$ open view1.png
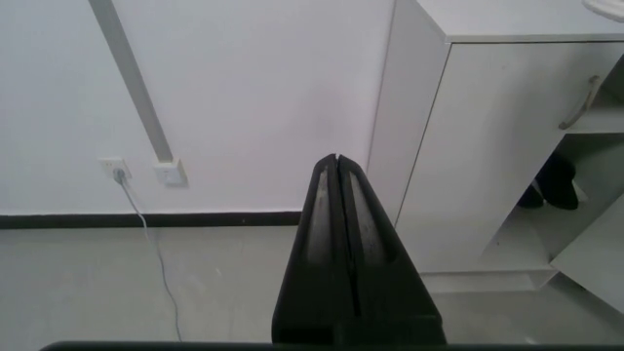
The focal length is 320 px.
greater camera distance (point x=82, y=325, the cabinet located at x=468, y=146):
point x=82, y=325
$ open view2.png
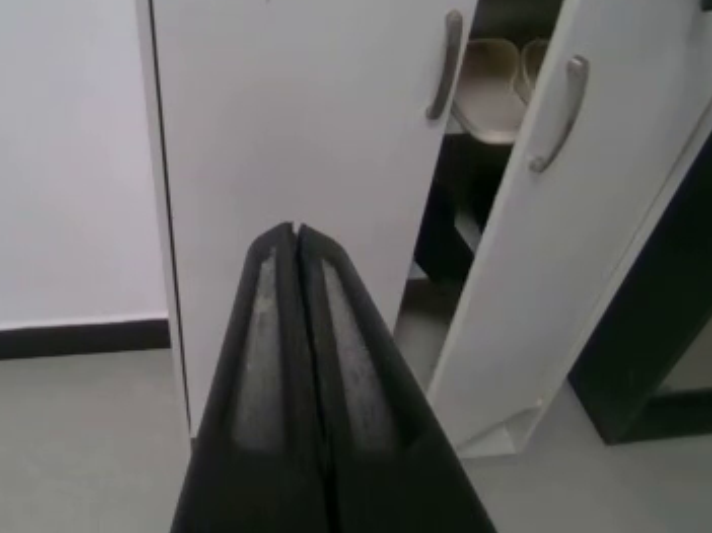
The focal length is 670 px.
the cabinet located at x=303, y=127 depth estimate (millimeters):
573
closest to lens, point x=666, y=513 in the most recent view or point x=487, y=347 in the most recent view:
point x=487, y=347 in the most recent view
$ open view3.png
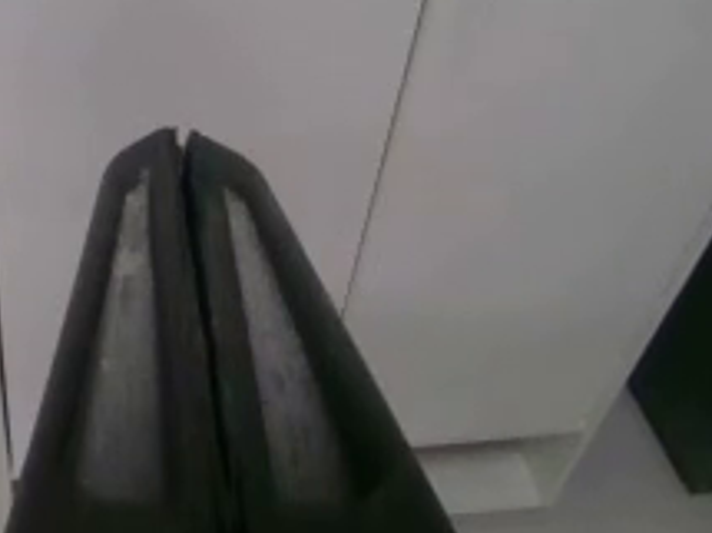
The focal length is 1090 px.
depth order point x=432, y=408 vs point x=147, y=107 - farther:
point x=432, y=408
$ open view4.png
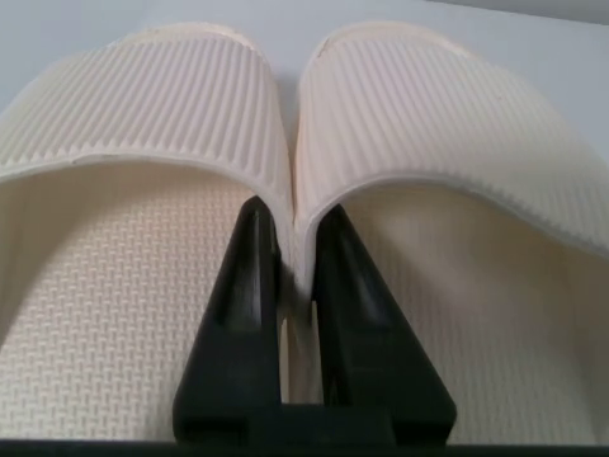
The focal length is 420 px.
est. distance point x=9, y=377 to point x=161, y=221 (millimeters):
87
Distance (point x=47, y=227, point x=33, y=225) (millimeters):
6
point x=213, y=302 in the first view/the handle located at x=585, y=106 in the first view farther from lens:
point x=213, y=302 in the first view
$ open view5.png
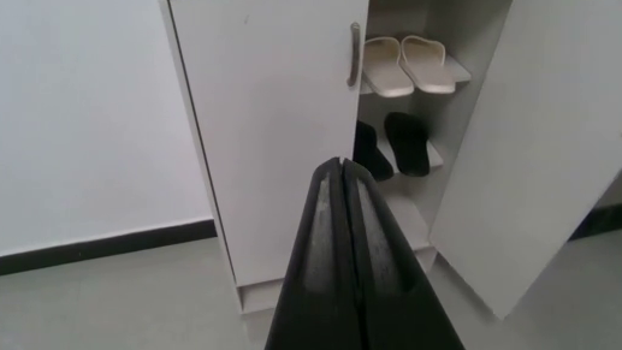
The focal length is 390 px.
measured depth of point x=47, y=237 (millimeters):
1030
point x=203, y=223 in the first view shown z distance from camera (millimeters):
1143
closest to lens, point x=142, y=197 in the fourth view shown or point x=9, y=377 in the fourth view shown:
point x=9, y=377 in the fourth view shown
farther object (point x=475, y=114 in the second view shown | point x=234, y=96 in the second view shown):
point x=475, y=114 in the second view shown
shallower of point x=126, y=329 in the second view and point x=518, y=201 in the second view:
point x=518, y=201 in the second view
